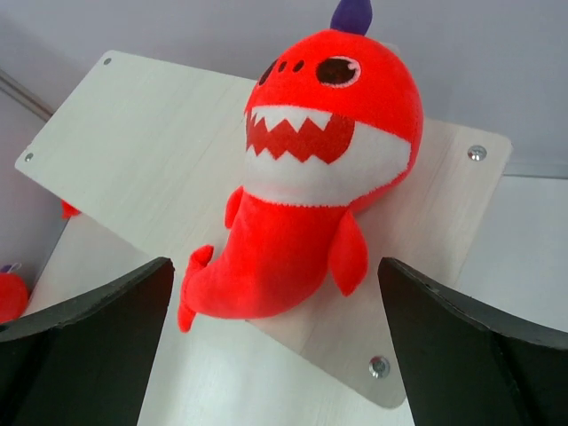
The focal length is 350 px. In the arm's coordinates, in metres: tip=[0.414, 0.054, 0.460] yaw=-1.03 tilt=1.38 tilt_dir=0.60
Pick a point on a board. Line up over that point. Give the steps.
Board: at (134, 151)
Spot straight below the gripper: (321, 312)
Error right in the picture ~ -0.190 m
Error up in the picture ~ 0.181 m
Picture right, in the arm's axes = (cos(yaw), sin(yaw)) = (cos(-1.03), sin(-1.03)) = (0.515, -0.857)
Picture up, in the arm's axes = (-sin(yaw), cos(yaw)) = (0.857, 0.515)
Move = error right * picture right + error up * picture up = -0.190 * (0.515, -0.857) + 0.181 * (0.857, 0.515) = (0.057, 0.256) m
Goal = tip + move = (0.414, 0.054) + (0.057, 0.256) = (0.471, 0.310) m
Distance to move = sqrt(0.057**2 + 0.256**2) = 0.262 m
Lined up before moving (within 0.02 m)? 0.262 >= 0.02, so no
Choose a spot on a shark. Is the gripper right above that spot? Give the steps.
Shark: at (311, 169)
Spot straight below the gripper: (321, 312)
Error right in the picture ~ 0.015 m, after correcting for the viewing angle (in raw pixels, the point is left of the landing spot)
Error up in the picture ~ 0.055 m
Picture right, in the arm's axes = (cos(yaw), sin(yaw)) = (cos(-1.03), sin(-1.03)) = (0.515, -0.857)
Picture up, in the arm's axes = (-sin(yaw), cos(yaw)) = (0.857, 0.515)
Move = error right * picture right + error up * picture up = 0.015 * (0.515, -0.857) + 0.055 * (0.857, 0.515) = (0.055, 0.015) m
Goal = tip + move = (0.414, 0.054) + (0.055, 0.015) = (0.469, 0.069) m
Distance to move = sqrt(0.055**2 + 0.015**2) = 0.057 m
Lined up (within 0.02 m)? 0.057 >= 0.02, so no
